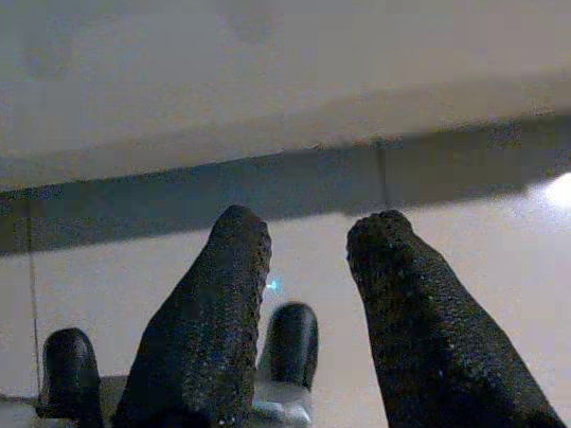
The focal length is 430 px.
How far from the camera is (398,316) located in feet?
0.24

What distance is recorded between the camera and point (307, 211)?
2.078ft

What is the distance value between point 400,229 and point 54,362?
2.196 feet

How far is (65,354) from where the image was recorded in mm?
615

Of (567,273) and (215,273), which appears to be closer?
(215,273)

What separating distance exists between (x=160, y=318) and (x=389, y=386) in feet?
0.14

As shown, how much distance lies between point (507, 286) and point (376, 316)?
605 mm

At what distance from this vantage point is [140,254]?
652 mm

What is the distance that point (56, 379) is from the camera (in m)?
0.60

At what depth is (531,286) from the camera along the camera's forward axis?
0.60 m

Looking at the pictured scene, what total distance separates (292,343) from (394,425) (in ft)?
1.80

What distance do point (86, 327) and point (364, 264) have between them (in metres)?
0.66

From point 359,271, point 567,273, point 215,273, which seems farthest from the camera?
point 567,273

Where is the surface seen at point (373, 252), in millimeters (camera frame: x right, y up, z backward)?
(18, -8, -88)

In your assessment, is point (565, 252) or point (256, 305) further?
point (565, 252)

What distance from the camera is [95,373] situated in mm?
632

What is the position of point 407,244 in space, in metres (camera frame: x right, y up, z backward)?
(0.023, -0.006, -0.082)

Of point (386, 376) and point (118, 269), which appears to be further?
point (118, 269)

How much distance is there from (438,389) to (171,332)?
40 mm

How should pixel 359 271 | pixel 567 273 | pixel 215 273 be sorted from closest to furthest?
pixel 215 273 < pixel 359 271 < pixel 567 273

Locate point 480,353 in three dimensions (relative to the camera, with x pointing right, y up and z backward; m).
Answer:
(0.028, -0.020, -0.061)

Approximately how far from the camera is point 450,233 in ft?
2.02

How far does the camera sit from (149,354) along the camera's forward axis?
0.06m
